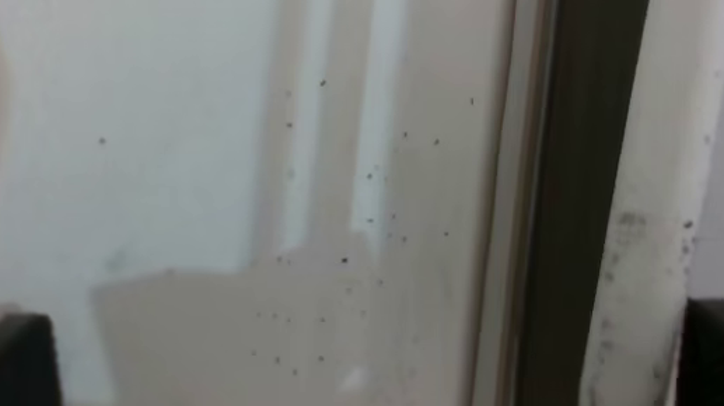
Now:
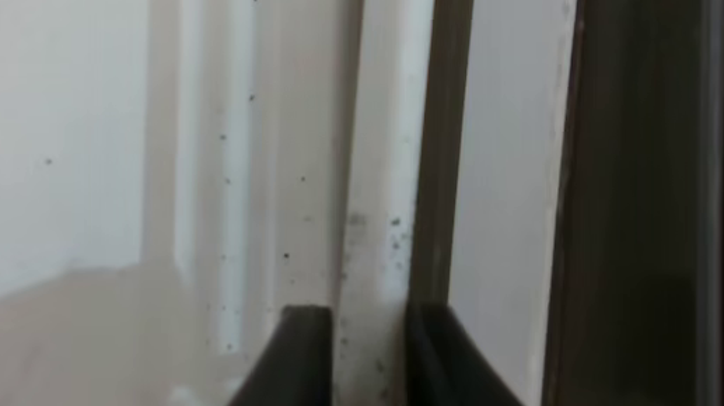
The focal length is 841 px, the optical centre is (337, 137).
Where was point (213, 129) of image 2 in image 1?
[281, 114]
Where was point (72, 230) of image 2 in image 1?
[123, 221]
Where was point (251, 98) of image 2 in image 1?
[322, 82]
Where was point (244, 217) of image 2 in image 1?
[307, 215]
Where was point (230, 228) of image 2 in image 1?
[291, 227]
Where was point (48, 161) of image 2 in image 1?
[101, 141]
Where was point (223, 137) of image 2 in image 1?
[290, 124]
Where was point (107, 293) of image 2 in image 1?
[156, 294]
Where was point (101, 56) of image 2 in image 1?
[166, 24]
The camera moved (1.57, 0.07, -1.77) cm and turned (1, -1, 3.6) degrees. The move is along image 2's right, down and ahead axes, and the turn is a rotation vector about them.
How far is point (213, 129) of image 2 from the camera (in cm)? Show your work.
Same point in image 1: (281, 114)
Lens distortion: small
With the camera's turn undone = (281, 114) rotated by (-1, 1, -3.6) degrees = (295, 132)
Parallax in x = 295 - 213 = 82 px
Pixels from centre = 295 - 337 = -42 px
Depth = (focal length * move right - pixels from centre * move ahead) / parallax = (841 * 1.57 - (-42) * (-1.77)) / 82 = (1320.37 - 74.34) / 82 = 1246.03 / 82 = 15.2 cm
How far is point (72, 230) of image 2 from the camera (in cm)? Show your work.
Same point in image 1: (123, 221)
Lens distortion: small
With the camera's turn undone = (123, 221) rotated by (-1, 1, -3.6) degrees = (144, 248)
Parallax in x = 144 - 72 = 72 px
Pixels from centre = 144 - 337 = -193 px
Depth = (focal length * move right - pixels from centre * move ahead) / parallax = (841 * 1.57 - (-193) * (-1.77)) / 72 = (1320.37 - 341.61) / 72 = 978.76 / 72 = 13.6 cm
